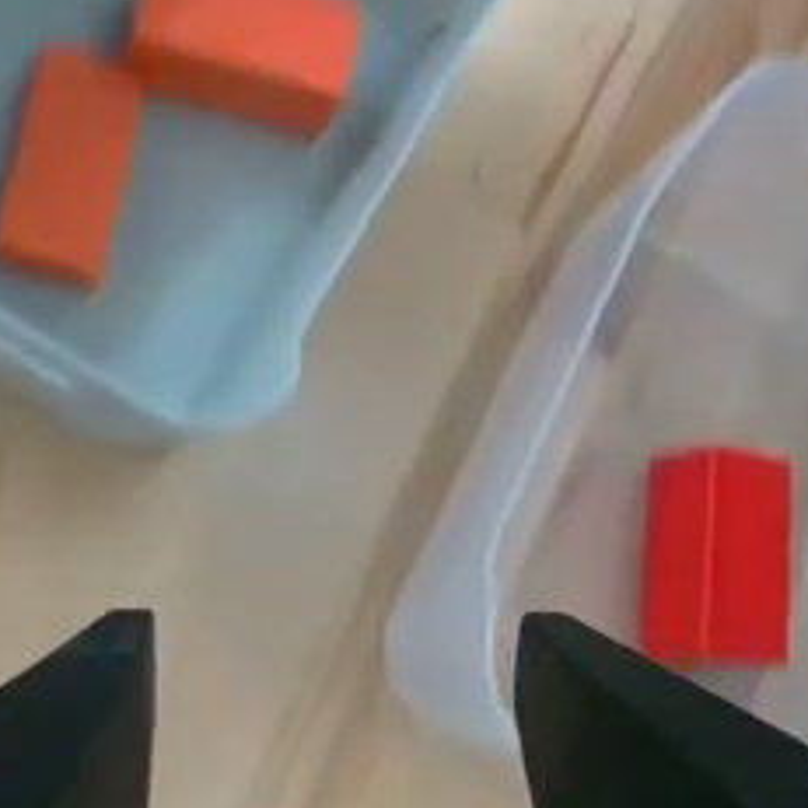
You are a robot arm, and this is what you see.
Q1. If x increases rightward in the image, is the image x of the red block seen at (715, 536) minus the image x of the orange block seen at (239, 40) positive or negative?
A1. Positive

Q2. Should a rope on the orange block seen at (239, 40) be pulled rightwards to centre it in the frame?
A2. Yes

